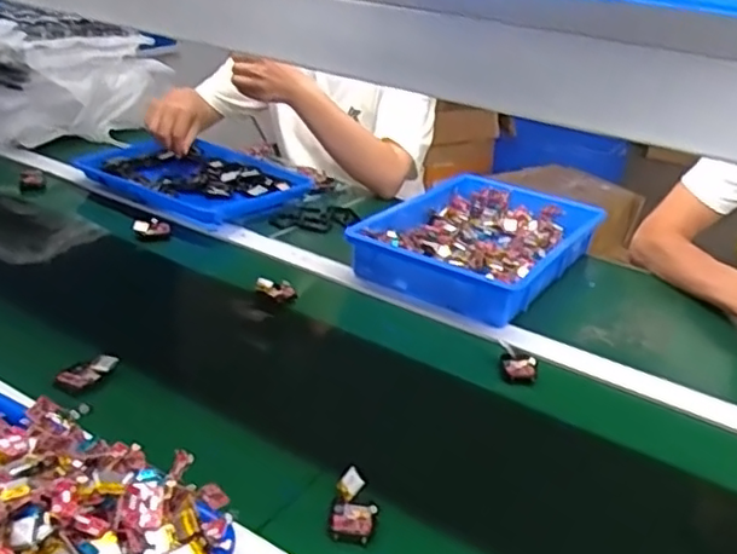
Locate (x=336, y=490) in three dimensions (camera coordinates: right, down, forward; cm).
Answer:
(-2.6, 17.3, 60.4)

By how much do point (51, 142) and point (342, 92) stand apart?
49.2cm

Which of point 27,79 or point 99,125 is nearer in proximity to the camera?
point 27,79

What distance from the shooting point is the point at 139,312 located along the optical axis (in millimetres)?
1672

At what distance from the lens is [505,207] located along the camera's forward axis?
1.141 meters

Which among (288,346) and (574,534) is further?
(288,346)

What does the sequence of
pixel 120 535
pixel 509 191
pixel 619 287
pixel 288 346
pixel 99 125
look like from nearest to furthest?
pixel 120 535, pixel 619 287, pixel 509 191, pixel 99 125, pixel 288 346

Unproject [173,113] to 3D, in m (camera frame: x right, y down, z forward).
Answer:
(-0.302, -0.253, 1.149)

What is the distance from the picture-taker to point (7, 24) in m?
1.224

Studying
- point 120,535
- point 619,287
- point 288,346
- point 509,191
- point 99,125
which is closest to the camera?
point 120,535

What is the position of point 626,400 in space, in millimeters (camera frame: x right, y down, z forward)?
(285, 137, 822)

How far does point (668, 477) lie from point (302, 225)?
0.686m

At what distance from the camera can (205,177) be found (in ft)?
3.630

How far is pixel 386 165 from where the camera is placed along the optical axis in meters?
1.176

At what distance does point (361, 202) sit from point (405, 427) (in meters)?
0.383

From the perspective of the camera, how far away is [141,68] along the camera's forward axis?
4.468 feet

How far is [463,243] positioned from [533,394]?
0.961 feet

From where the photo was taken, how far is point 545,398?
2.604ft

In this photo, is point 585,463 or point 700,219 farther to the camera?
point 585,463

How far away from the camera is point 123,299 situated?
63.00 inches

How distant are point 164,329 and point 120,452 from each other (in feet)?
4.078

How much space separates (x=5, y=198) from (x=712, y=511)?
1.212 m

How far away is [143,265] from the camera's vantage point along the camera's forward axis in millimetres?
1577
